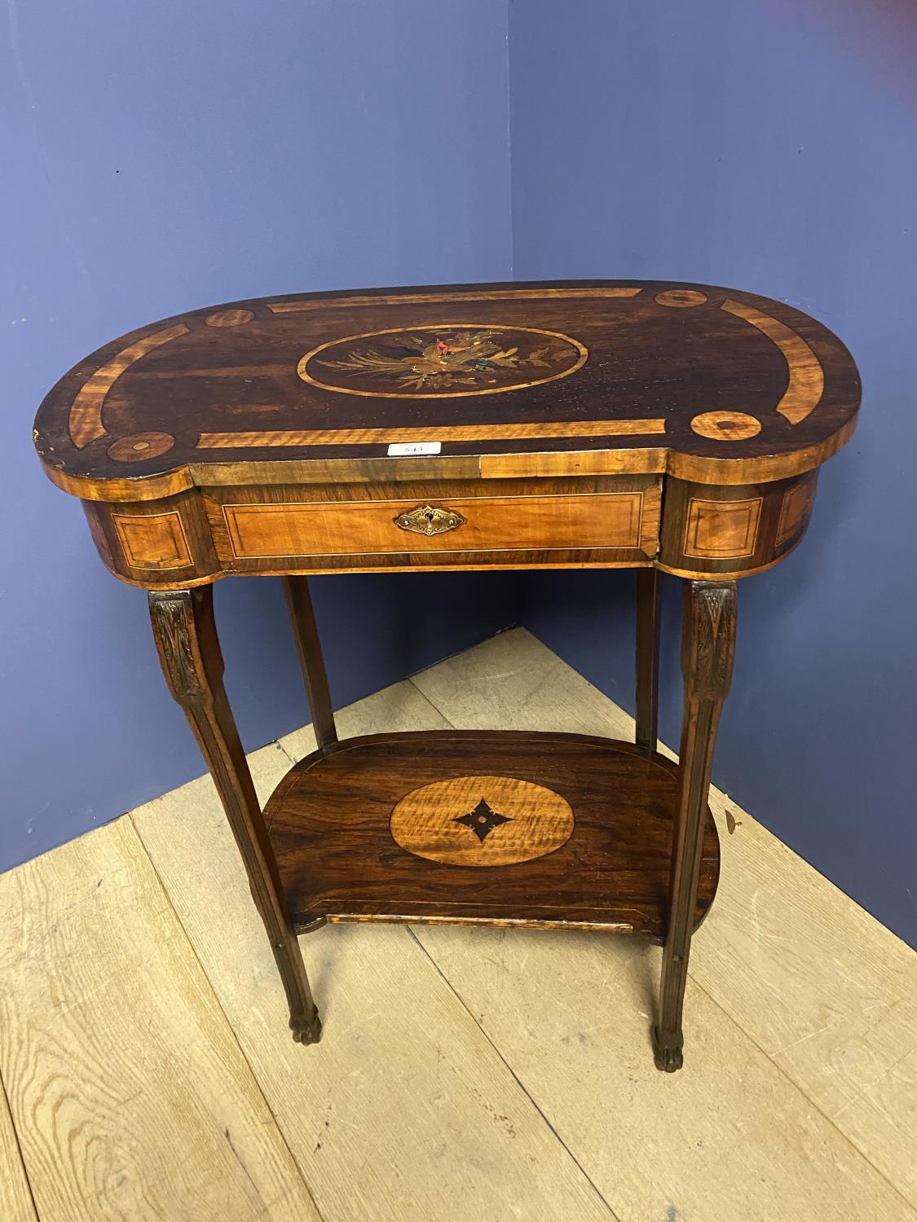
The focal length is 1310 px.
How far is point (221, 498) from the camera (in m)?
1.008
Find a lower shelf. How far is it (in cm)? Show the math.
Location: (481, 830)
Edge pixels: (268, 826), (716, 841)
Size in pixels = sqrt((716 - 268)^2 + (841 - 826)^2) = 448 px
Real size: about 47.8 cm
Distance = focal length * real size / size in pixels = 1310 * 47.8 / 448 = 139.8 cm
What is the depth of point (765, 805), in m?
1.538
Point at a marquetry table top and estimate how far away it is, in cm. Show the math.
Location: (457, 385)
Edge pixels: (41, 403), (855, 373)
Size in pixels = sqrt((855 - 41)^2 + (403 - 373)^2) = 815 px
Real size: about 65.8 cm
Distance = focal length * real size / size in pixels = 1310 * 65.8 / 815 = 105.8 cm
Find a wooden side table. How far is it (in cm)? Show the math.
Location: (462, 495)
Edge pixels: (175, 318), (713, 825)
Size in pixels = sqrt((713 - 175)^2 + (825 - 318)^2) = 739 px
Real size: about 60.3 cm
Distance = focal length * real size / size in pixels = 1310 * 60.3 / 739 = 106.9 cm
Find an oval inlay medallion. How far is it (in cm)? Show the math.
Location: (443, 362)
Edge pixels: (296, 367), (587, 354)
Size in pixels = sqrt((587 - 296)^2 + (367 - 354)^2) = 291 px
Real size: about 24.7 cm
Distance = focal length * real size / size in pixels = 1310 * 24.7 / 291 = 111.2 cm
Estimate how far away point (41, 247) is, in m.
1.301
